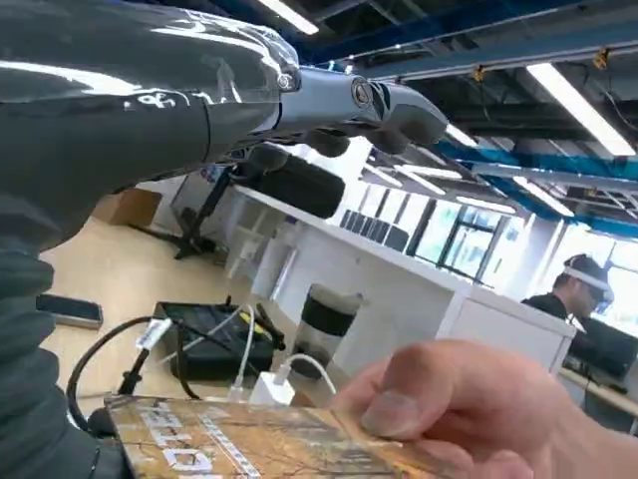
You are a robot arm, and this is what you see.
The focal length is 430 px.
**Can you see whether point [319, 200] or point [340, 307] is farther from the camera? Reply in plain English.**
It would be point [319, 200].

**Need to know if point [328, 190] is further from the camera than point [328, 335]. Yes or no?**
yes

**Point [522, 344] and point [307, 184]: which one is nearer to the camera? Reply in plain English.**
point [522, 344]

